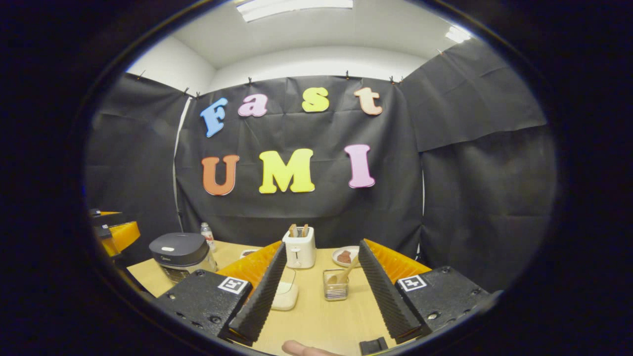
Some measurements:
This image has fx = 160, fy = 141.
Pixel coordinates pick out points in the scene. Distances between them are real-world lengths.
Measured point to point, the point at (212, 159) and the point at (291, 203) are 0.654m apart.
The point at (366, 198) lies at roughly 0.970m from the camera.
The point at (210, 97) has a depth from the camera of 0.905m.
Measured from the camera, the point at (212, 159) is 0.915m away.
The camera is separated from the point at (197, 171) by 0.891m.
In camera coordinates, the point at (286, 181) has a depth of 0.977m.
